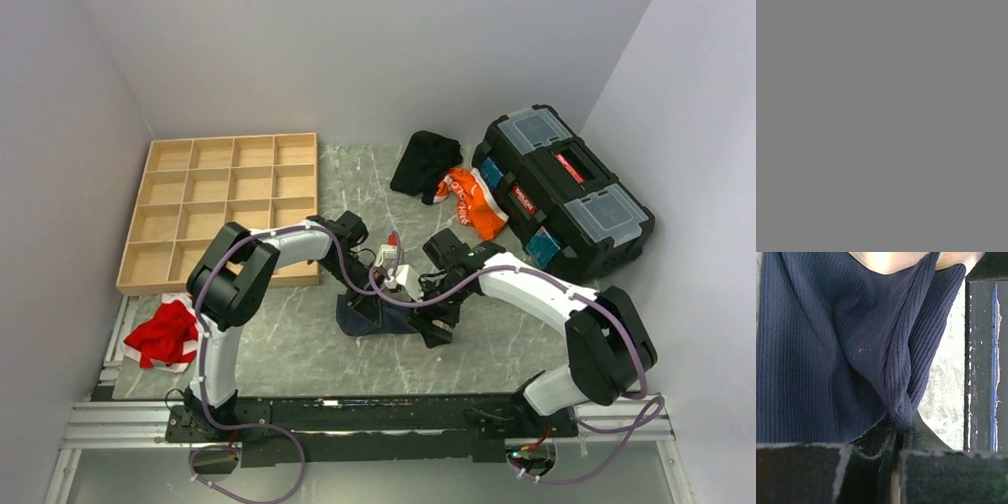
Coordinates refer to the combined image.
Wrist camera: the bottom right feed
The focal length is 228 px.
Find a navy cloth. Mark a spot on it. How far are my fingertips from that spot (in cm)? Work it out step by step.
Where the fingertips would meet: at (905, 406), depth: about 14.9 cm
Navy cloth: at (834, 352), depth: about 14.4 cm
Forward = object depth - fingertip depth = 14.4 - 14.9 = -0.5 cm
Right of the fingertips: about -4.5 cm
Down from the fingertips: about -3.5 cm
Straight-line distance = sqrt(forward^2 + right^2 + down^2) = sqrt((-0.5)^2 + (-4.5)^2 + (-3.5)^2) = 5.7 cm
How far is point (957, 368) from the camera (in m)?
0.26
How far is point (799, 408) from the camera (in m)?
0.13
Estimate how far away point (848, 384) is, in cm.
15.0
